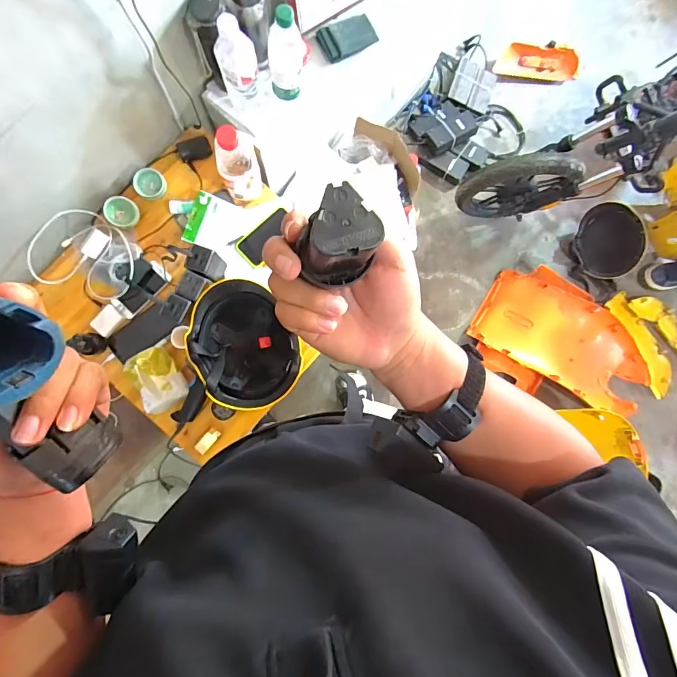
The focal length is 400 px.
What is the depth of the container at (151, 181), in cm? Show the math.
Edge pixels: (132, 184), (167, 184)
Real size ≈ 7.7 cm
Apparent size = 167 - 132 = 35 px
Distance = focal length × real size / apparent size = 400 × 7.7 / 35 = 88.0 cm
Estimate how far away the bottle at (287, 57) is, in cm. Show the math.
Edge pixels: (286, 3), (286, 100)
Real size ≈ 18.4 cm
Apparent size = 100 - 3 = 97 px
Distance = focal length × real size / apparent size = 400 × 18.4 / 97 = 75.9 cm
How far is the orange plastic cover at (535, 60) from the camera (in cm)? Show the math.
Edge pixels: (494, 63), (579, 62)
Real size ≈ 32.6 cm
Apparent size = √((579 - 494)² + (63 - 62)²) = 85 px
Distance = focal length × real size / apparent size = 400 × 32.6 / 85 = 153.4 cm
